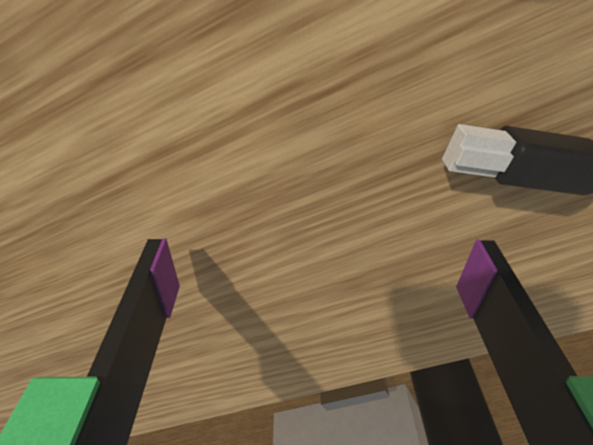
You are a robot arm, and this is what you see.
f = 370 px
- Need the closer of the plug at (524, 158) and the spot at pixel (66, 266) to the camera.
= plug at (524, 158)
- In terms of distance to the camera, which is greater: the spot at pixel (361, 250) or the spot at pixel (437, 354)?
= spot at pixel (437, 354)
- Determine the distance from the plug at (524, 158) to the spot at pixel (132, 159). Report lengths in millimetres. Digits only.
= 115
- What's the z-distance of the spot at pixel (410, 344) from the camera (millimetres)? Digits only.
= 187
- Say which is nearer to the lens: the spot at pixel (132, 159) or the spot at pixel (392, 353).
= spot at pixel (132, 159)
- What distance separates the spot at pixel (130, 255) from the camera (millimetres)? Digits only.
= 144
